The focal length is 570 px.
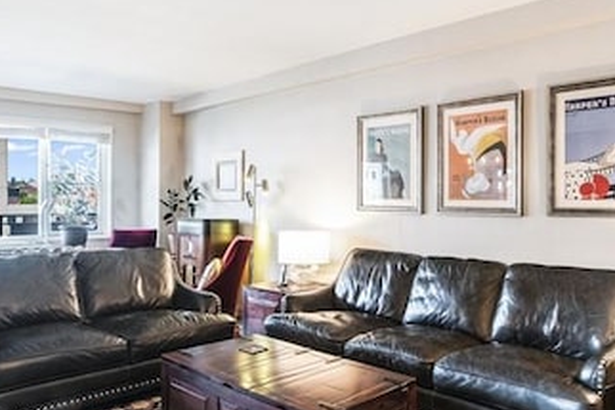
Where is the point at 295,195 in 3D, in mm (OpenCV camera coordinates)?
(-120, -91, 5571)

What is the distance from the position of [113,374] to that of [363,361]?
60.5 inches

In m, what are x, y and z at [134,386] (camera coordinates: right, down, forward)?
(-1.09, 1.15, 3.59)

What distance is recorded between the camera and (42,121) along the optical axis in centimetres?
674

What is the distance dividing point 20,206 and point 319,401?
5.72m

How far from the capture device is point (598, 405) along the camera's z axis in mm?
2513

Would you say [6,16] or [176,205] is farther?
[176,205]

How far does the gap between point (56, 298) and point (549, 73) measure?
3659 millimetres

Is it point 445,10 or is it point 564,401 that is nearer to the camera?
point 564,401

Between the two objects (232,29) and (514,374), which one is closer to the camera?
(514,374)

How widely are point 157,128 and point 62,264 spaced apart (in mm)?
3240

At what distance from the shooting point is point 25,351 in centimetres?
320

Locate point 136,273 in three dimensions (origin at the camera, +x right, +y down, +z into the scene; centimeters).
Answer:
(-133, 54, 443)

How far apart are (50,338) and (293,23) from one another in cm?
264

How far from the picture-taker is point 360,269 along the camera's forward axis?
4425 mm

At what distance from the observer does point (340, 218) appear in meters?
5.10

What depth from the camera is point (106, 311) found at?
415cm

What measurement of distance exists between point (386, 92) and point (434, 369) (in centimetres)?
246

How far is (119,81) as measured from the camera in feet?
19.7

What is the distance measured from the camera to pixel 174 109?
23.3ft

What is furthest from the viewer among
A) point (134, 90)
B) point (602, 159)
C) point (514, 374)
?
point (134, 90)

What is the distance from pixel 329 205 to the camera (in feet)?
17.1

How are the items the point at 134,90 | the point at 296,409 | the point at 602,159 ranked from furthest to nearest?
the point at 134,90
the point at 602,159
the point at 296,409
